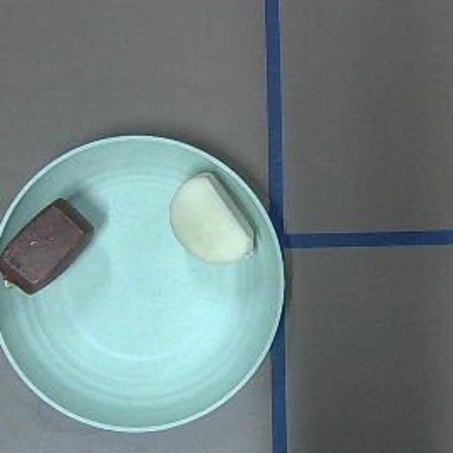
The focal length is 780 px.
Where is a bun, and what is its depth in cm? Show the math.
Pixel: (210, 222)
Opposite edges: (184, 183), (232, 262)
Span in the image = √((232 − 184)² + (262 − 183)²) = 92 px
Actual span ≈ 6.1 cm
Depth = focal length × actual span ÷ span in the image = 780 × 6.1 ÷ 92 = 51.7 cm
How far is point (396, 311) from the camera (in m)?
0.550
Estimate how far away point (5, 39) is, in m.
0.554
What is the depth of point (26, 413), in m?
0.549
